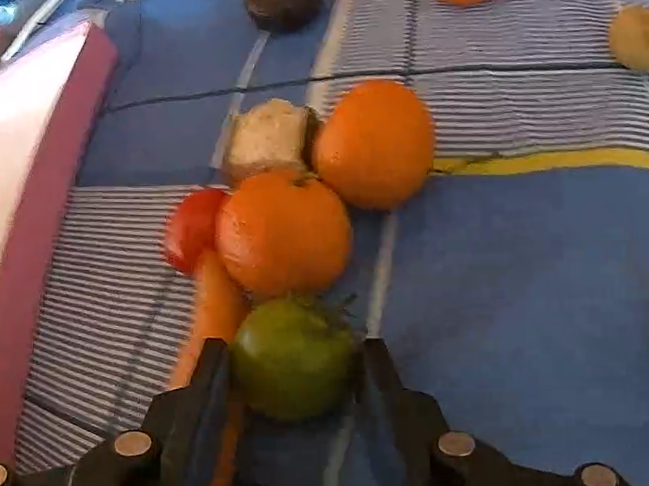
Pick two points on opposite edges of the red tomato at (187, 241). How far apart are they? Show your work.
True size ≈ 2.8 cm
Edge pixels: (180, 271), (202, 189)
Size in the image = sqrt((202 - 180)^2 + (271 - 189)^2) = 85 px
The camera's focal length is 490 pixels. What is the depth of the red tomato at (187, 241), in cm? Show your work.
Depth = focal length * true size / size in the image = 490 * 2.8 / 85 = 16.1 cm
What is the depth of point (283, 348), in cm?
10.9
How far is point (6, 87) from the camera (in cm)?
29.7
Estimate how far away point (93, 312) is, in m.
0.176
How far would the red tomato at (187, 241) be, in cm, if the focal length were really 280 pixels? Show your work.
Depth = focal length * true size / size in the image = 280 * 2.8 / 85 = 9.2 cm
